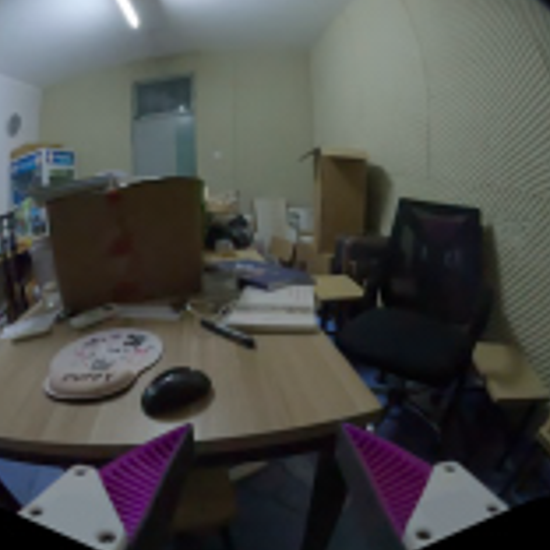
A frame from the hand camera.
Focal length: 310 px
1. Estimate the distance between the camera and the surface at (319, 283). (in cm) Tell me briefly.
194cm or so.
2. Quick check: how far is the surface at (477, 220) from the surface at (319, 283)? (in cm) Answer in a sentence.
I get 105cm.
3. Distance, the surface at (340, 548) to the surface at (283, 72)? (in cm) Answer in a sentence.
It comes to 480cm.
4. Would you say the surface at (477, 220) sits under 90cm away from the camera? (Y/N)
N
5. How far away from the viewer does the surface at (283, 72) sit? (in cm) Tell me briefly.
About 366cm.
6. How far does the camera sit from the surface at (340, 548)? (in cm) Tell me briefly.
Looks like 69cm.
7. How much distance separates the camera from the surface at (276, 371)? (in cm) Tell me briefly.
46cm, roughly.
